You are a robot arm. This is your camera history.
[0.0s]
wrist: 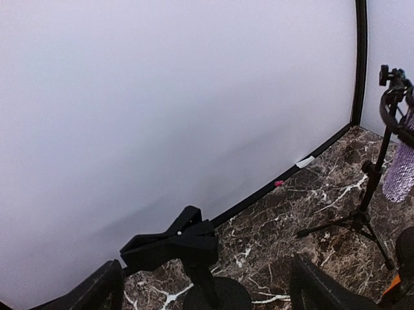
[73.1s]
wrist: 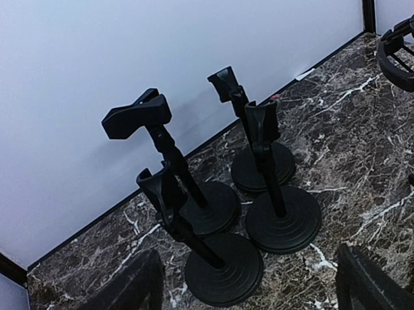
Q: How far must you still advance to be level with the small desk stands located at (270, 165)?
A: Something like 19.9 cm.
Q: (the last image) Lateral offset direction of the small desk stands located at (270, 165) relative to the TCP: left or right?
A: For the small desk stands located at (270, 165), it's right.
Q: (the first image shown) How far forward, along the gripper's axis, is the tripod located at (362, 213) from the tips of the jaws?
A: 17.7 cm or so.
